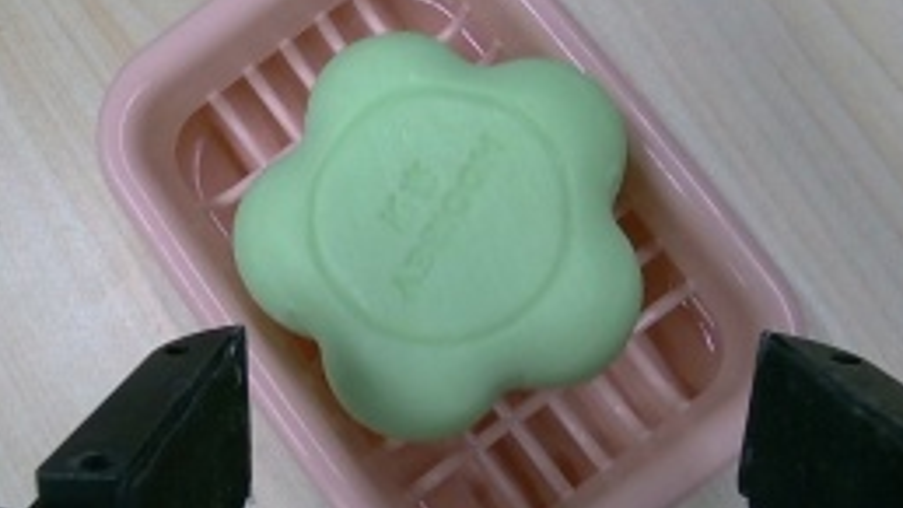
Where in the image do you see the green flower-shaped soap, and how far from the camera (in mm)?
(442, 232), 111 millimeters

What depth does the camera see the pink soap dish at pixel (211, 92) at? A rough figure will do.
147 millimeters

